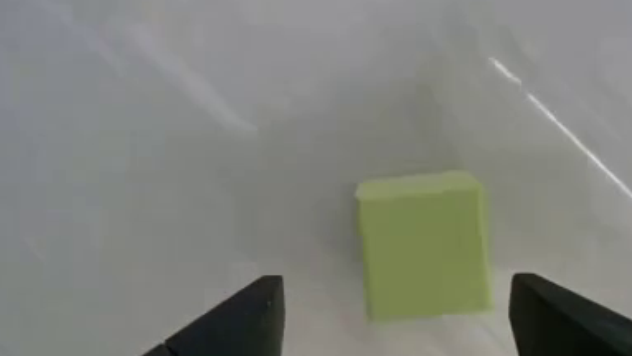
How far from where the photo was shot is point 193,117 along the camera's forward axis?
0.16 m

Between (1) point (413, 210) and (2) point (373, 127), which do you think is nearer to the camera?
(1) point (413, 210)

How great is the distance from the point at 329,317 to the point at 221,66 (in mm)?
81

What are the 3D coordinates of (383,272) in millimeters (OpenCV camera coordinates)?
(16, 23, 127)

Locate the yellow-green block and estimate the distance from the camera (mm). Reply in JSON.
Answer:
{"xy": [423, 243], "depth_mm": 125}

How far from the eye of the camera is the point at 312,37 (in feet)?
0.51

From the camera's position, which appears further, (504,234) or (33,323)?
(33,323)

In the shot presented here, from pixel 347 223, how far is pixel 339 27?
0.06 metres

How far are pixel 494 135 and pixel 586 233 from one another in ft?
0.13

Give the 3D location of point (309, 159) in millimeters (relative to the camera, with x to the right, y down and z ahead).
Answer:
(-2, -5, 159)

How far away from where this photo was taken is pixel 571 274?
151mm

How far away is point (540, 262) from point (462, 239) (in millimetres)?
44

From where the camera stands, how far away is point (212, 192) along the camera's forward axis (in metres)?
0.17

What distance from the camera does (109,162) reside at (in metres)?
0.17

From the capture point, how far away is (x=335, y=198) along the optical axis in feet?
0.52

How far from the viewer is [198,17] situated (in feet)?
0.52

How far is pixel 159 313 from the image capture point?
0.17m

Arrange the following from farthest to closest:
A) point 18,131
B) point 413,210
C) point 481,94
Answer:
point 18,131 → point 481,94 → point 413,210
